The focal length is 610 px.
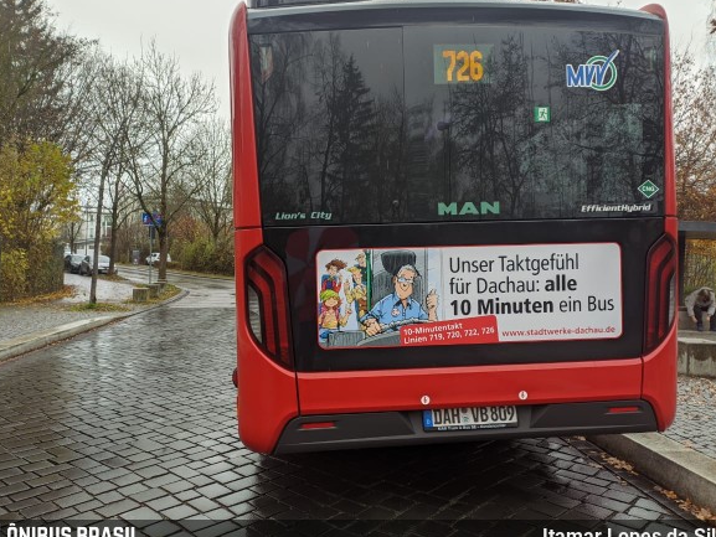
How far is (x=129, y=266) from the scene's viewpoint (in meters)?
57.0

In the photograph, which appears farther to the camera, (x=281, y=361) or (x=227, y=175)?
(x=227, y=175)

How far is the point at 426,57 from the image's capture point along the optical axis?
3.48m

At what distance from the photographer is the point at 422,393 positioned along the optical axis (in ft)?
11.1

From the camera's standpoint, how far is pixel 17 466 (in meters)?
4.64

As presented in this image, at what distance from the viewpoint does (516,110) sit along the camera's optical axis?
3524 mm

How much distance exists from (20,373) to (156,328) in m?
5.95

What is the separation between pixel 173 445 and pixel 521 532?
3.04m

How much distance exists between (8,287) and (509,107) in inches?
760

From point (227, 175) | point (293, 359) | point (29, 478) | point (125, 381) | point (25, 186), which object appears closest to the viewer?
point (293, 359)

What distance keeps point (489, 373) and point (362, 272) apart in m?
0.92

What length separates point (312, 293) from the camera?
337cm

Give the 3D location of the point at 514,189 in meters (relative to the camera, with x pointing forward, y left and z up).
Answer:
(3.50, -0.90, 0.46)

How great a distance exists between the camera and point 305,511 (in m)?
3.83

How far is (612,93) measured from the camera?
3.57 meters

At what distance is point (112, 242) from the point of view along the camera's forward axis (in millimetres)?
36725

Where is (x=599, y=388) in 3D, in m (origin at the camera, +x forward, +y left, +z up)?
(3.51, -1.39, -0.69)

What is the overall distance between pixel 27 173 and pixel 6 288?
3664mm

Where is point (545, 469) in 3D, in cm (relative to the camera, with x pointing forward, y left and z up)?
(461, -141, -152)

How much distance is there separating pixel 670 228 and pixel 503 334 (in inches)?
47.3

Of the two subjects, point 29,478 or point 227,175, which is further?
point 227,175

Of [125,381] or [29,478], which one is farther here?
[125,381]

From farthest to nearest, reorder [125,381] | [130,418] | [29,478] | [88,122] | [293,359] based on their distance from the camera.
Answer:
[88,122] → [125,381] → [130,418] → [29,478] → [293,359]
